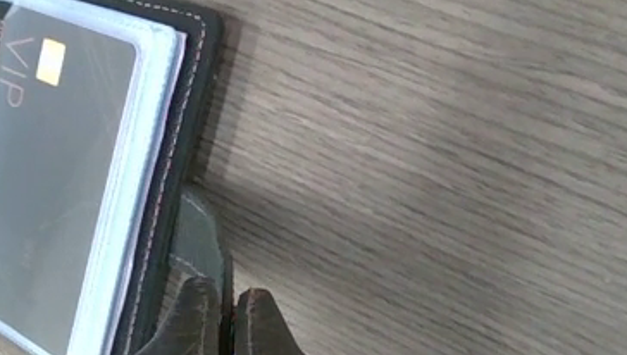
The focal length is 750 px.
**Question:** Would pixel (603,68) be more than 200mm from the camera in this shot? Reply YES or NO.
**Answer:** NO.

**Question:** What's the distance from my viewpoint to pixel (298,157)? Tell me briefly.
**Answer:** 179mm or so.

**Question:** Where along the depth axis is pixel (52,300), counting from the camera? Tell me briefly.
**Answer:** 191mm, roughly.

**Question:** Find the distance between pixel (603,68) and pixel (52,300). Tell me briefly.
**Answer:** I'd say 142mm.

